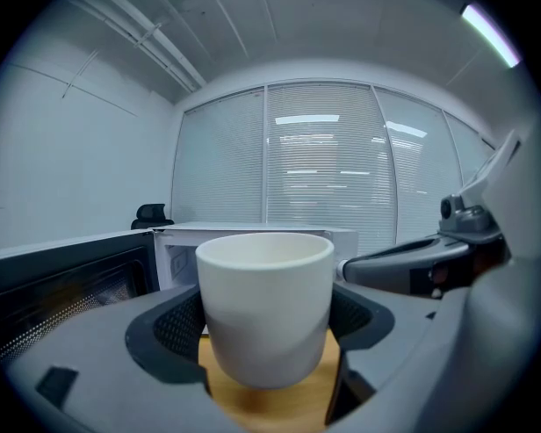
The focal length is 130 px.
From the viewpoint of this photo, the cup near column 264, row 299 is 5.6cm away.
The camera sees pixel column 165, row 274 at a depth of 20.6cm.
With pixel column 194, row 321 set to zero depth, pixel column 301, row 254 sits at 3.9cm.
